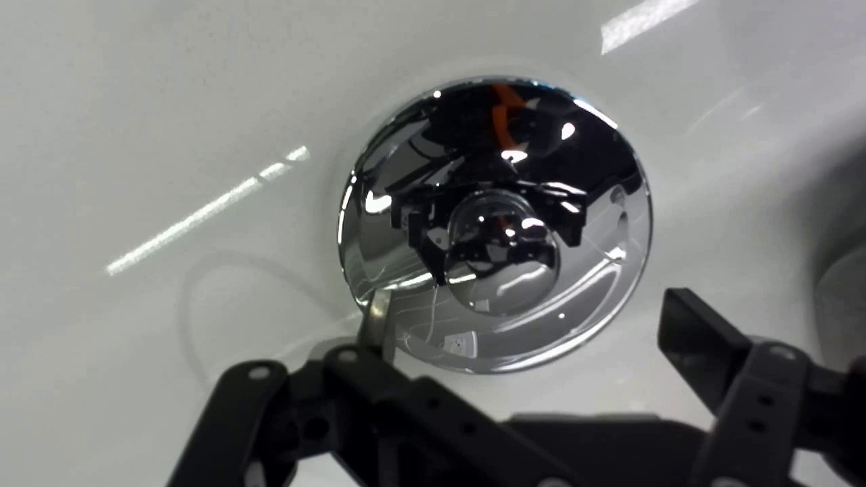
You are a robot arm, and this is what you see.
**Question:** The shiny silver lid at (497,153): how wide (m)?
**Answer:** ~0.128 meters

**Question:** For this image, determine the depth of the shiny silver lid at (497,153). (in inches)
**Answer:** ~7.4 inches

